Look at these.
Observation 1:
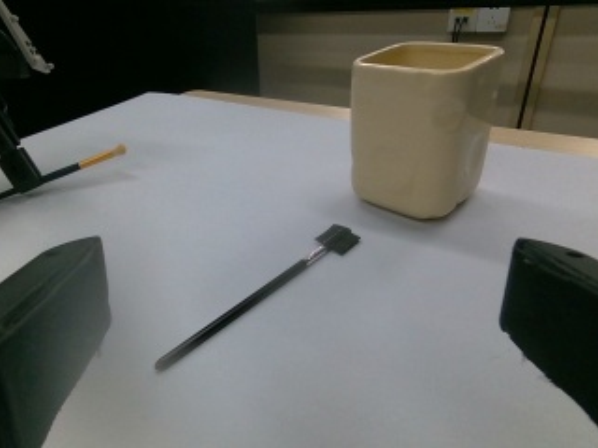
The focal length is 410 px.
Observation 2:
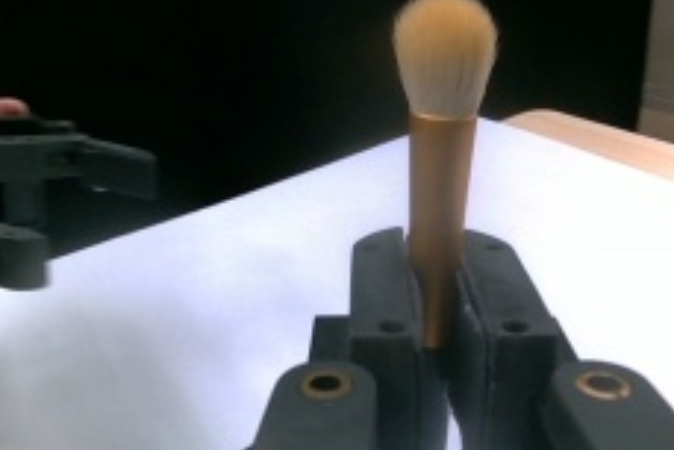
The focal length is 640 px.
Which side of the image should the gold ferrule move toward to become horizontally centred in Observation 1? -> right
